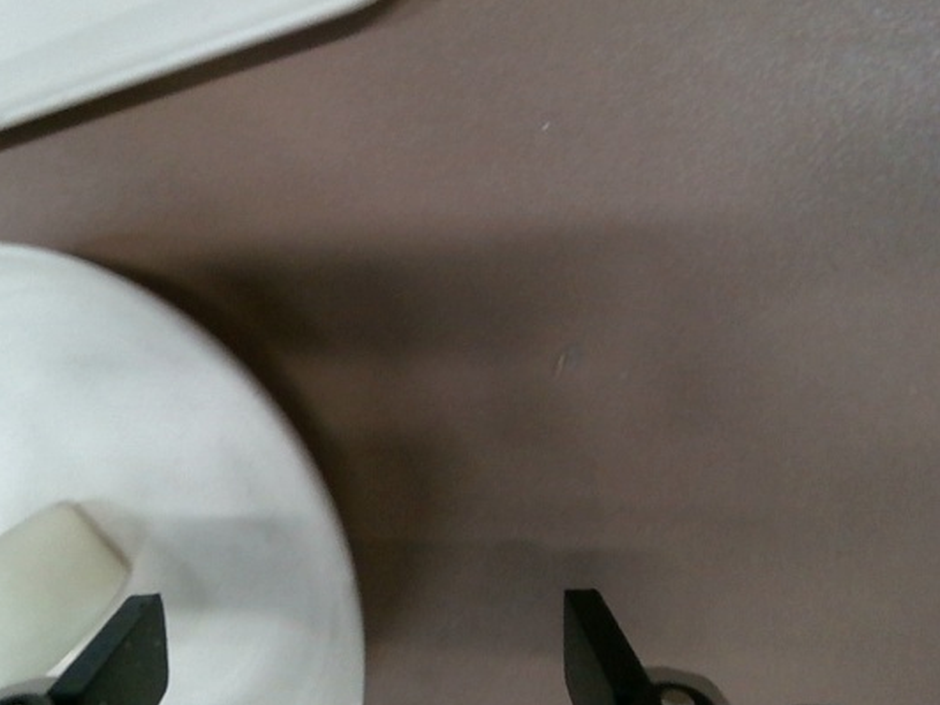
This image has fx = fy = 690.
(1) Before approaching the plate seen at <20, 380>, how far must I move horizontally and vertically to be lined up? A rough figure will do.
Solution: Needs 11 cm left and 5 cm up to point at the plate seen at <20, 380>.
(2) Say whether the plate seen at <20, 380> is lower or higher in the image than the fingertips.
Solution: The plate seen at <20, 380> is higher in the image.
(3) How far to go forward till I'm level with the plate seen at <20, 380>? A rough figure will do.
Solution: Approximately 5 cm.
